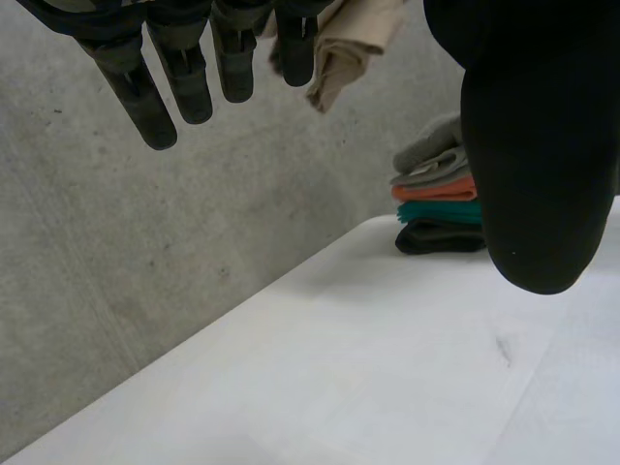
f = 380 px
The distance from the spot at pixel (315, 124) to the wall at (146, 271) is 500 mm.
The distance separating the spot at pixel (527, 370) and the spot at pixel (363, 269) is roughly 366 mm.
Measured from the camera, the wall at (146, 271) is 649 mm away.
